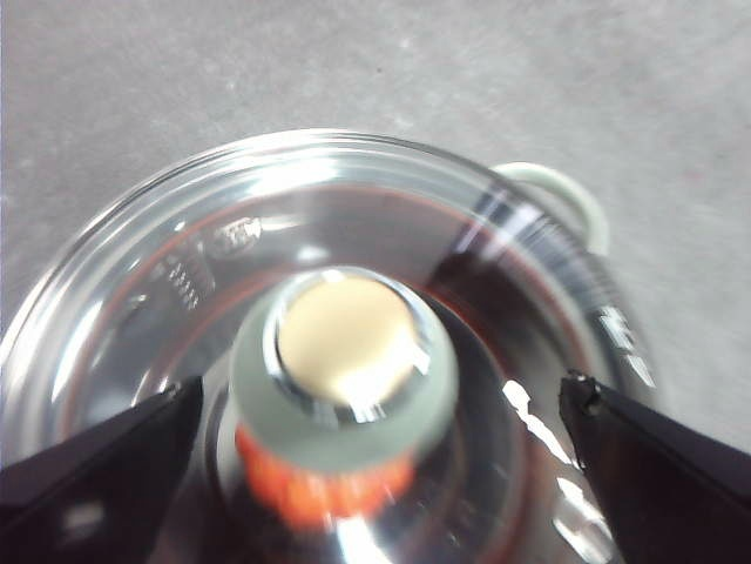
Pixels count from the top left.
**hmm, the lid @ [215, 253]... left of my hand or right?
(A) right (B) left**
(B)

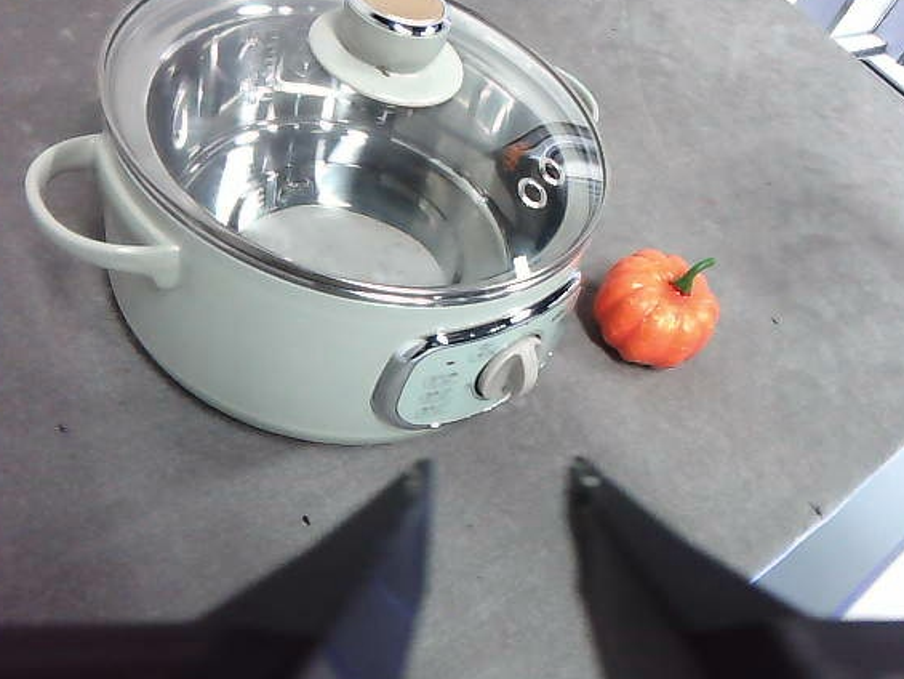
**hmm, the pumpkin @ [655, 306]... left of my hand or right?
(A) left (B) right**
(B)

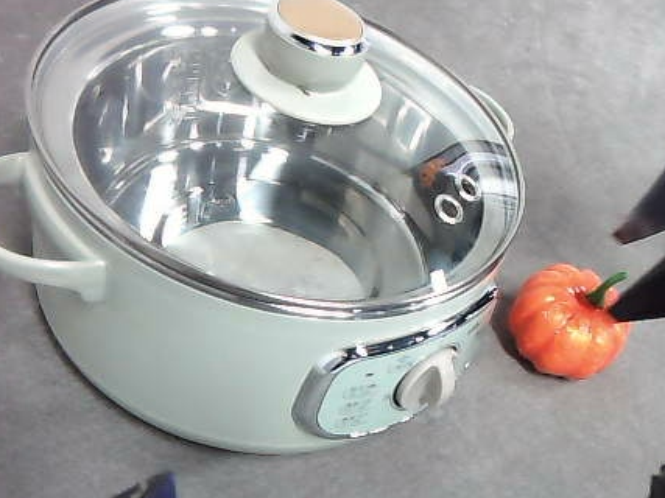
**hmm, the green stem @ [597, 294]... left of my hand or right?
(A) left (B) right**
(B)

